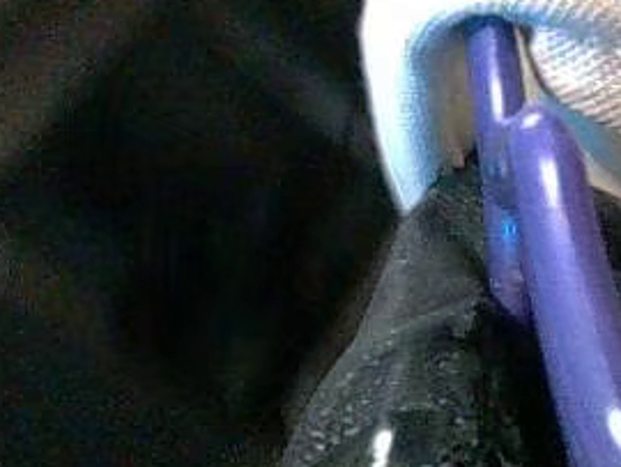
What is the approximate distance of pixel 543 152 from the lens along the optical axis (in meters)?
0.069

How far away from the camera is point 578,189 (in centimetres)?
6.8

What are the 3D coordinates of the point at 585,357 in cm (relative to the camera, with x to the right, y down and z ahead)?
(1.8, 0.8, 6.2)

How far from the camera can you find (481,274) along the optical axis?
74 millimetres

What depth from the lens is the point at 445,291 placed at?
0.234 feet

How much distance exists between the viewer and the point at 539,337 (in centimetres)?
6.6

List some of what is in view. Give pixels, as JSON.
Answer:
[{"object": "purple hanger", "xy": [578, 357]}]

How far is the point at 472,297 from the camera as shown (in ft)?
0.231

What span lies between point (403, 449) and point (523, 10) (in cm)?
4.2

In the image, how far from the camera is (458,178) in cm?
8.6

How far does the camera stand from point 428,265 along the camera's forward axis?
0.245 feet

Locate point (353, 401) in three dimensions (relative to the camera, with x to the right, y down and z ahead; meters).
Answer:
(0.003, 0.011, 0.065)
